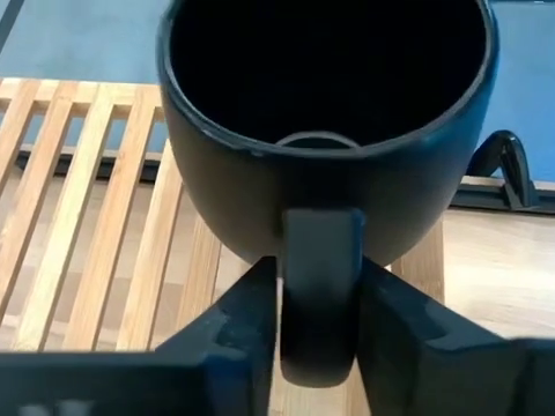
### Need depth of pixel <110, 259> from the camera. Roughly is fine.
7 inches

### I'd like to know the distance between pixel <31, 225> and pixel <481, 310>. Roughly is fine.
13 inches

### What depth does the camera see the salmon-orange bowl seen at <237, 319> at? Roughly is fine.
No salmon-orange bowl in view, so I can't say.

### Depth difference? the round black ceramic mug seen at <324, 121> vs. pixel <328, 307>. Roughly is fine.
3 inches

